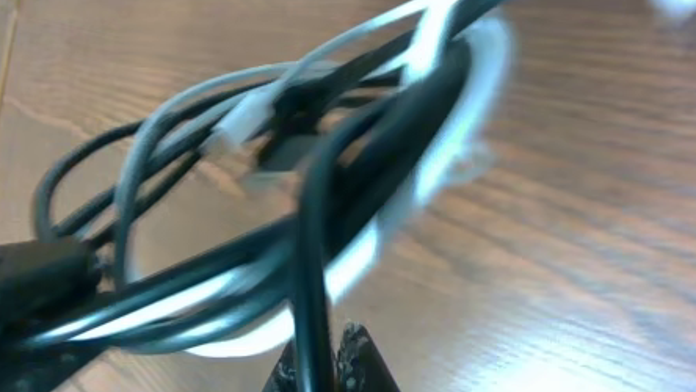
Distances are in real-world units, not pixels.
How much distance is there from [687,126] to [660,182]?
2.4 centimetres

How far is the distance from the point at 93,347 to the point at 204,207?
0.303 meters

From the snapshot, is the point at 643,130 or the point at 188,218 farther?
the point at 188,218

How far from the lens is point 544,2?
246mm

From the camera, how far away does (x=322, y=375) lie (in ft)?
0.254

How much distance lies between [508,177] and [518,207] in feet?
0.049

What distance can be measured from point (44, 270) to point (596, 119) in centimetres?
22.1

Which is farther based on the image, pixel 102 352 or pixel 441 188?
pixel 441 188

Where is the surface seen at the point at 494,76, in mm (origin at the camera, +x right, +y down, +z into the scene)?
(72, -60, 257)

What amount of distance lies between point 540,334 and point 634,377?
39mm

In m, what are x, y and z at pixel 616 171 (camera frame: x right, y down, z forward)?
(0.114, -0.010, 0.222)

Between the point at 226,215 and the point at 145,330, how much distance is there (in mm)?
280

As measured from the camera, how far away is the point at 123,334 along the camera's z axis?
0.088 metres

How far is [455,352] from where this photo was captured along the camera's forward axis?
25.7 centimetres

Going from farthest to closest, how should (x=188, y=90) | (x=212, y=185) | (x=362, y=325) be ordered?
(x=188, y=90)
(x=212, y=185)
(x=362, y=325)

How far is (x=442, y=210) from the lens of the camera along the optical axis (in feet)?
0.877

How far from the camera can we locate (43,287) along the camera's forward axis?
0.273 ft

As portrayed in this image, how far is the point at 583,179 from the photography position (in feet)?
0.753

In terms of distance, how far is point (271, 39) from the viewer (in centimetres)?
35.3

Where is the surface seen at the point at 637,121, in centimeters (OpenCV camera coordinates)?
(12.1, -3.1, 21.9)

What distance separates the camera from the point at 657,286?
210 mm

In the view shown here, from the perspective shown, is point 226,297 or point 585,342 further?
point 585,342

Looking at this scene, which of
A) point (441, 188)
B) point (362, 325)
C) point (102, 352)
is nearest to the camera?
point (102, 352)
